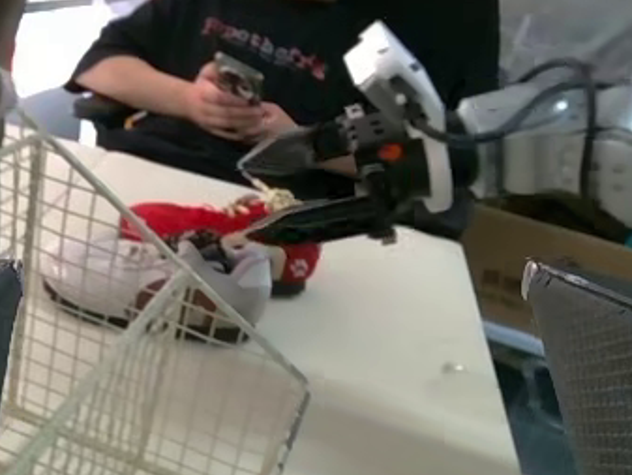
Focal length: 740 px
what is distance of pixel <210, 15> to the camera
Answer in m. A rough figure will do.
About 1.27 meters from the camera.
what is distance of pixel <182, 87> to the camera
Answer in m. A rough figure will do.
About 1.12 meters from the camera.
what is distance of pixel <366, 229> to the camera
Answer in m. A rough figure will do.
About 0.45 meters from the camera.
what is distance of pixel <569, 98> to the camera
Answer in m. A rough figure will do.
About 0.43 meters from the camera.
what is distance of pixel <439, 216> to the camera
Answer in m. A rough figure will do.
About 0.48 meters from the camera.
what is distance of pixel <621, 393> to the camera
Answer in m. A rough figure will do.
About 0.09 meters from the camera.
